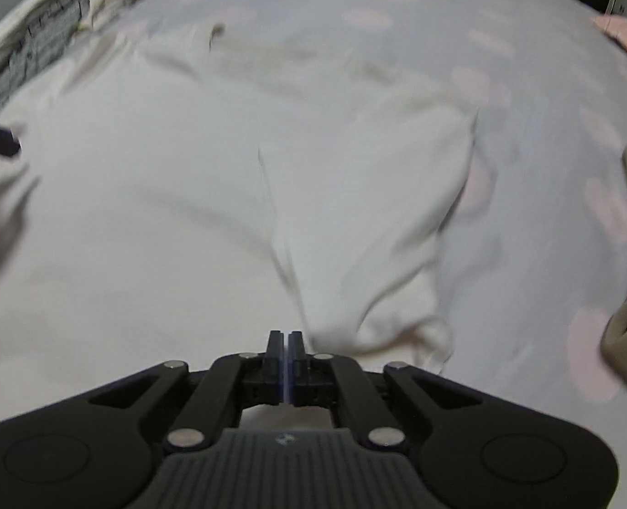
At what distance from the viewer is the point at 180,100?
266 mm

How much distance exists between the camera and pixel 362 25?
1.144ft

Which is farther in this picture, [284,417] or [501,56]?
[501,56]

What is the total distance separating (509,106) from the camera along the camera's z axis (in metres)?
0.274

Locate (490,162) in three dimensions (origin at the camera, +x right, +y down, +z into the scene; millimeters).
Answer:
(140, -72, 235)

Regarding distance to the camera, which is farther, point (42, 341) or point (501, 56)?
point (501, 56)

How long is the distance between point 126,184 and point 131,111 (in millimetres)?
95

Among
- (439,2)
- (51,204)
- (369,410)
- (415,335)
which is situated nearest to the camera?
(369,410)

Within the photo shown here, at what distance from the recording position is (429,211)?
0.193 metres

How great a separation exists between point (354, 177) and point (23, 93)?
0.440 meters

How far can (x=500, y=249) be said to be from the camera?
0.649 feet

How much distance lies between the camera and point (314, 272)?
0.590 feet

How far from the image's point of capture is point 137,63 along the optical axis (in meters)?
0.307

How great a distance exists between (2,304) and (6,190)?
0.134m

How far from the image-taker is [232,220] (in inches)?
7.98

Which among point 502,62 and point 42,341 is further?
point 502,62

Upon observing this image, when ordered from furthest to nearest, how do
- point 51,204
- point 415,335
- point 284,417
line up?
point 51,204
point 415,335
point 284,417

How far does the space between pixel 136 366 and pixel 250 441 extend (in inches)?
5.50

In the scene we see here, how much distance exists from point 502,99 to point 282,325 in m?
0.301

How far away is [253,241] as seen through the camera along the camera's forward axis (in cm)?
19.6

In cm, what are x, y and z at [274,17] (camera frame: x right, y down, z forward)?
(-4.5, -31.1, 36.5)

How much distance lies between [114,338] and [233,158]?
143 millimetres

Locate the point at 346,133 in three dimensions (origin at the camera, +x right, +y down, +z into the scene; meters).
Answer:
(0.025, -0.090, 0.243)
